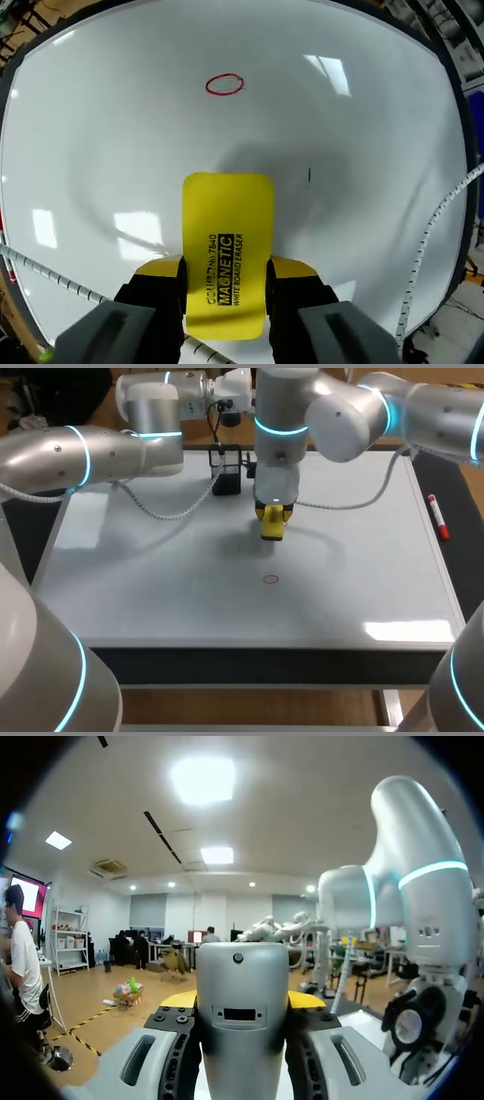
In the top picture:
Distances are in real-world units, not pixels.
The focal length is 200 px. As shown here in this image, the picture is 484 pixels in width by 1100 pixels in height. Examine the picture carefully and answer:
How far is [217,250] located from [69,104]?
0.219 meters

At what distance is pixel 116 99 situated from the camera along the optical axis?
14.9cm

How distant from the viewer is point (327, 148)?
0.550ft

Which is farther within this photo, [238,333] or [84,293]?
[84,293]

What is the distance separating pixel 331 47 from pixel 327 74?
44 millimetres

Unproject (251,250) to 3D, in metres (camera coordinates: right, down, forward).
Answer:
(0.005, 0.034, 0.095)

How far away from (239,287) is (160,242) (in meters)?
0.094

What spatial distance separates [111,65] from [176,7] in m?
0.102

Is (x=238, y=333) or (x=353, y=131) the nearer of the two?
(x=238, y=333)

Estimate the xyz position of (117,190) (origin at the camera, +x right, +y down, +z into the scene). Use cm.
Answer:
(-11.1, 0.9, 15.1)

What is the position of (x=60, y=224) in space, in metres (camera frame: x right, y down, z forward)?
(-0.195, 0.051, 0.144)

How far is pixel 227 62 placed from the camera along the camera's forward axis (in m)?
0.158

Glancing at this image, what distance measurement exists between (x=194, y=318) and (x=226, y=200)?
7.0 cm

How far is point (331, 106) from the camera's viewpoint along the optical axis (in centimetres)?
16.8

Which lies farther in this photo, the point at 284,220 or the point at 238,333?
the point at 284,220

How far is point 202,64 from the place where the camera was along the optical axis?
0.156m

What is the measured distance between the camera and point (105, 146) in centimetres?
14.9

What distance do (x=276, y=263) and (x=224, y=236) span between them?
0.029 metres

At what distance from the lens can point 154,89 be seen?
6.00 inches

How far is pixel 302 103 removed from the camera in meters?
0.165

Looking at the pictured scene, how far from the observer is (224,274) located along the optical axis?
92 millimetres
